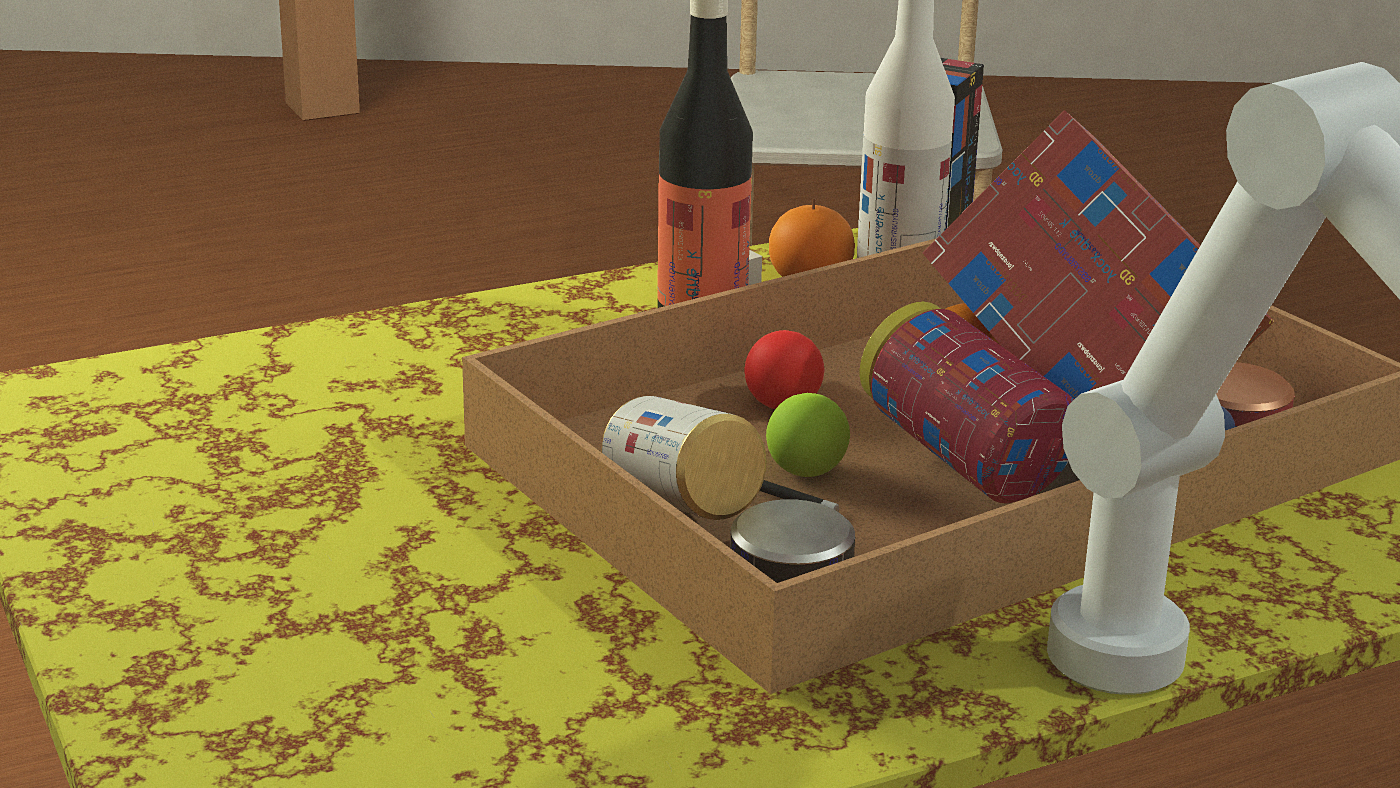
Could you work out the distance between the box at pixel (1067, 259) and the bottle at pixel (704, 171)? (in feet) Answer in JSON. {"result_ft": 1.1}
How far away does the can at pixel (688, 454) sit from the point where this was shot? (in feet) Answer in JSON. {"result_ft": 4.8}
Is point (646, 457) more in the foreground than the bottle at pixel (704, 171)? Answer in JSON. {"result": true}
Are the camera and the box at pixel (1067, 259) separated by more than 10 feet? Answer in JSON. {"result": false}
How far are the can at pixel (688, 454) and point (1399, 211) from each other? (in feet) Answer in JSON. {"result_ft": 1.7}
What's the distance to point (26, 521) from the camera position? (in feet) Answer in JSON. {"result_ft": 5.0}
